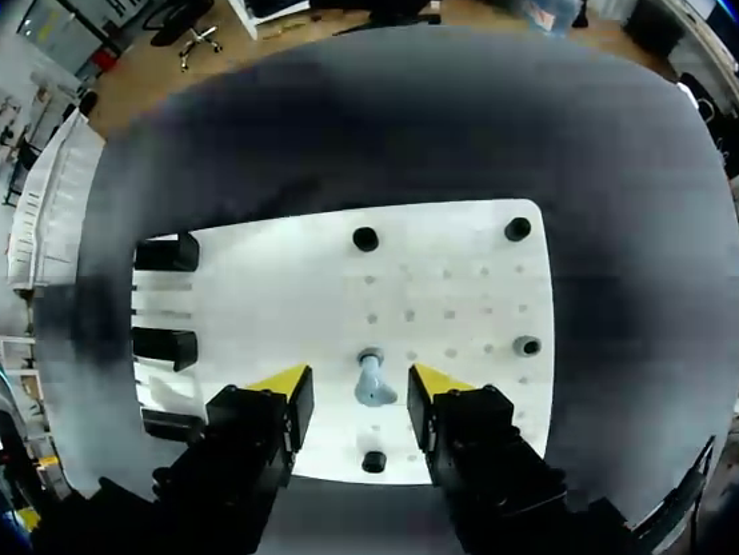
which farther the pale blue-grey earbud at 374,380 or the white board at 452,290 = The white board.
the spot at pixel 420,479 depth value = 13 cm.
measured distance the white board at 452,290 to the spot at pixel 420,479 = 11 cm.
